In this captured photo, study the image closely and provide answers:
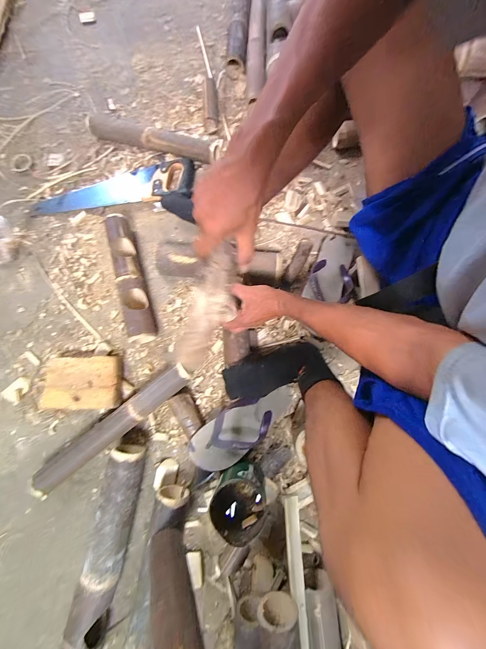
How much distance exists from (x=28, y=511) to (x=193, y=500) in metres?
0.346

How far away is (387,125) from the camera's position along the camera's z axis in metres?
0.368

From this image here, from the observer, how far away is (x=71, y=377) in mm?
542

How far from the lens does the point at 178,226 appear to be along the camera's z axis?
0.666 meters

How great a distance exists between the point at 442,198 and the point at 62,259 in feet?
2.629

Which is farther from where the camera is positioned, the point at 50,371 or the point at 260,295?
the point at 50,371

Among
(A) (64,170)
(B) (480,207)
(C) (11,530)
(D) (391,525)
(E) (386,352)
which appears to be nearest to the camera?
(D) (391,525)

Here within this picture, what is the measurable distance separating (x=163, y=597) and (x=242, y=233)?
20.31 inches

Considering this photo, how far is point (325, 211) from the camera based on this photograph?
670 millimetres

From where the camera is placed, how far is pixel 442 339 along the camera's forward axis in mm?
275

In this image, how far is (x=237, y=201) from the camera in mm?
290

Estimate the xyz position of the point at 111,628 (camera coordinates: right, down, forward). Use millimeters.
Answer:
(-261, 602, 490)

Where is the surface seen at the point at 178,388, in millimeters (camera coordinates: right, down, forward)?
(-145, 143, 554)

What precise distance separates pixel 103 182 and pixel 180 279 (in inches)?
14.10

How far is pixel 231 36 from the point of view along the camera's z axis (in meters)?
0.735

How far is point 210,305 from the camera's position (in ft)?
1.182

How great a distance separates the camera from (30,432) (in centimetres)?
55.3

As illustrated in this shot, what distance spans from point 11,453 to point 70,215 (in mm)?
590

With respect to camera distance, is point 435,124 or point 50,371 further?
point 50,371

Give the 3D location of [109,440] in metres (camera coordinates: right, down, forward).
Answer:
(-0.282, 0.244, 0.521)

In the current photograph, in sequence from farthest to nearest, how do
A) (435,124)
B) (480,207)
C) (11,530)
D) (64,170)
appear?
(64,170) > (11,530) > (435,124) > (480,207)

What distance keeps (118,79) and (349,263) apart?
2.871 ft
